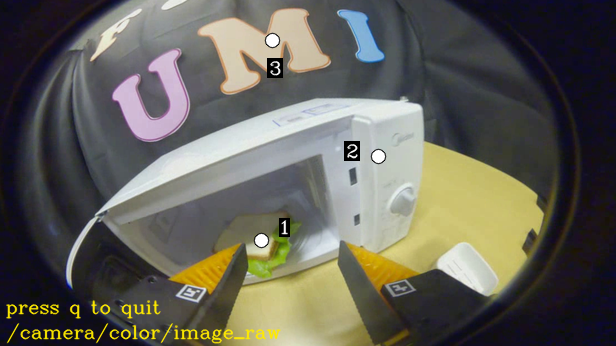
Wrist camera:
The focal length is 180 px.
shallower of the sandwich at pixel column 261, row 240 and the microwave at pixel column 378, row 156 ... The microwave
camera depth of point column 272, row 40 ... 15.2 inches
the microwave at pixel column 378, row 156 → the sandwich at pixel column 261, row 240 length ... 8.4 inches
